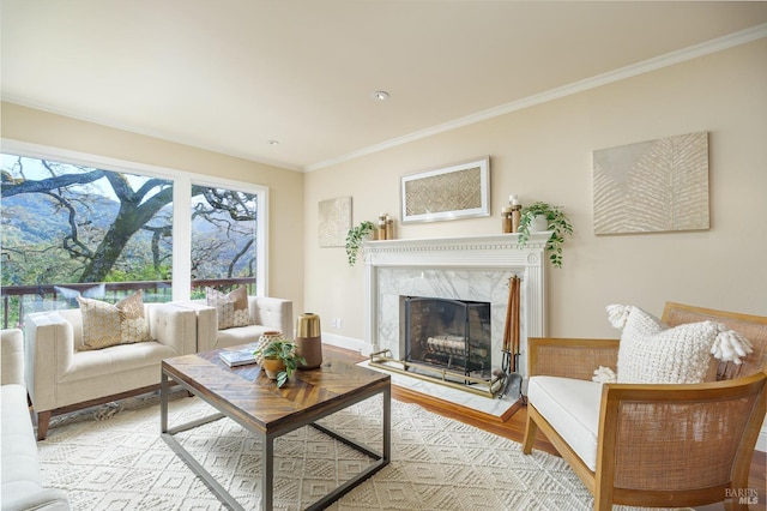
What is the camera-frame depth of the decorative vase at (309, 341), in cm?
199.3
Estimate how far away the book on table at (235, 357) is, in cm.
212.5
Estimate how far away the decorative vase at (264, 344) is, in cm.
197.6
